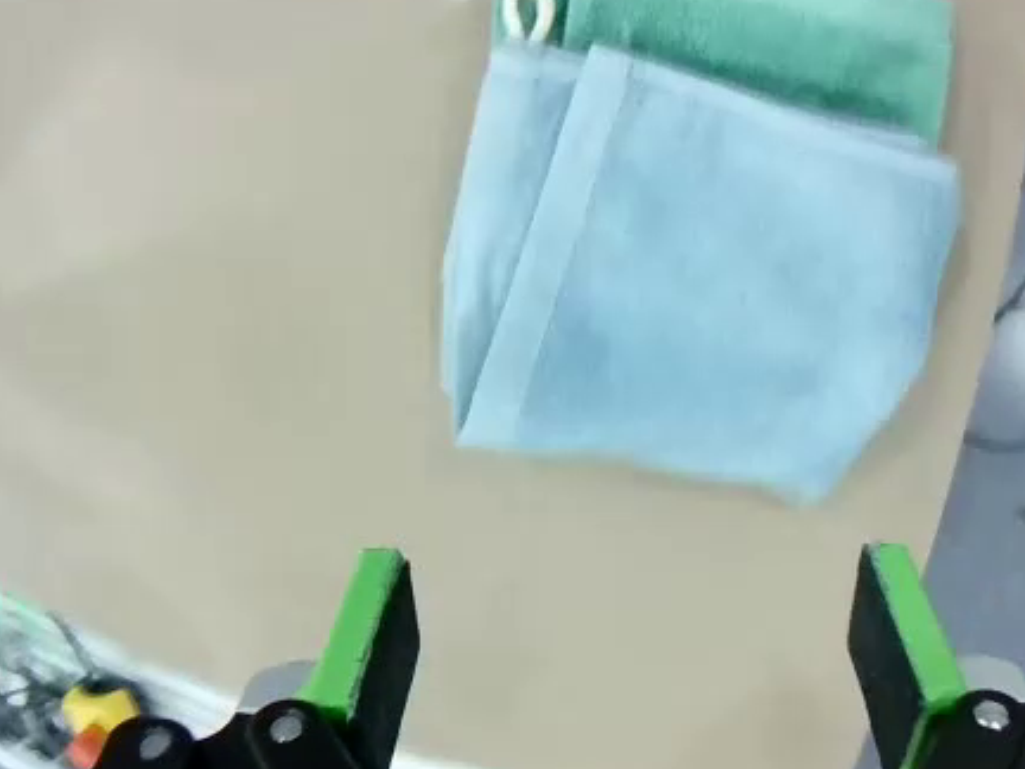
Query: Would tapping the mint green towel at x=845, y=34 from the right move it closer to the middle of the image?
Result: yes
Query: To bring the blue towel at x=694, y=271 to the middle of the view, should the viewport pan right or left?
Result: right
